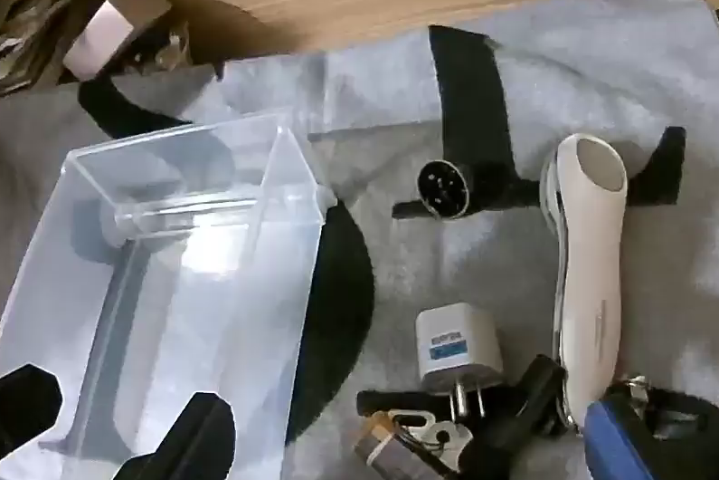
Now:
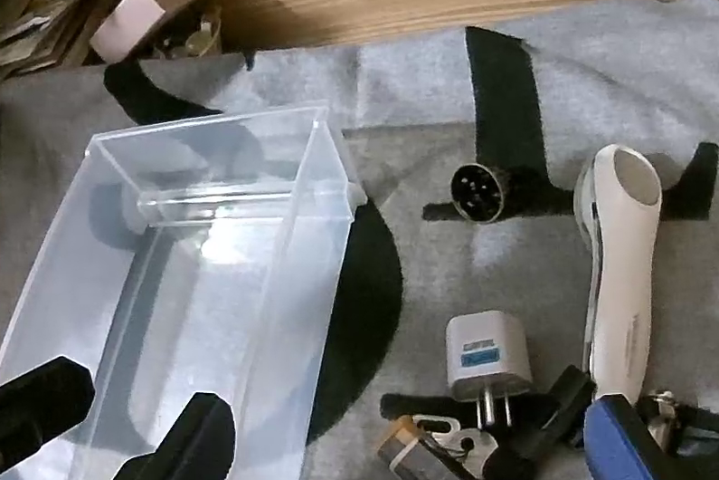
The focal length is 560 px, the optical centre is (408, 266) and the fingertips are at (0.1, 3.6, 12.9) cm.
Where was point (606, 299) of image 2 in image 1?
[573, 287]
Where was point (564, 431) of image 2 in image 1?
[537, 420]
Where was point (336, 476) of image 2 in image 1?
[317, 475]
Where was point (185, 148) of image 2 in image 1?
[159, 161]
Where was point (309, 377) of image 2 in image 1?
[285, 380]
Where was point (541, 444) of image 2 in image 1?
[514, 433]
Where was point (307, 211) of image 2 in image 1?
[276, 216]
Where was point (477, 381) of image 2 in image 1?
[447, 374]
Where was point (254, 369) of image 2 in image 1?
[229, 375]
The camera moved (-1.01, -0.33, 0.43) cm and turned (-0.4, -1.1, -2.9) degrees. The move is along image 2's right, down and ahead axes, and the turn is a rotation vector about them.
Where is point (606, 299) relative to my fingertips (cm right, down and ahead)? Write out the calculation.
Match in image 1: (573, 287)
Lens distortion: too large to triangulate
Depth by eye ≈ 23.3 cm
Right of the camera ≈ 8.6 cm
Down from the camera ≈ 1.4 cm
From the fingertips = (right, down, depth) - fingertips = (8.6, 1.4, 23.3) - (0.1, 3.6, 12.9) = (8.5, -2.2, 10.4) cm
Would the fingertips close on that exact spot? no
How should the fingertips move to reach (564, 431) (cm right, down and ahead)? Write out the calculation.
Match in image 1: (537, 420)
Lens distortion: too large to triangulate
Depth by eye ≈ 21.9 cm
Right of the camera ≈ 6.5 cm
Down from the camera ≈ 6.8 cm
From the fingertips = (right, down, depth) - fingertips = (6.5, 6.8, 21.9) - (0.1, 3.6, 12.9) = (6.4, 3.2, 9.0) cm
Would the fingertips close on that exact spot? no
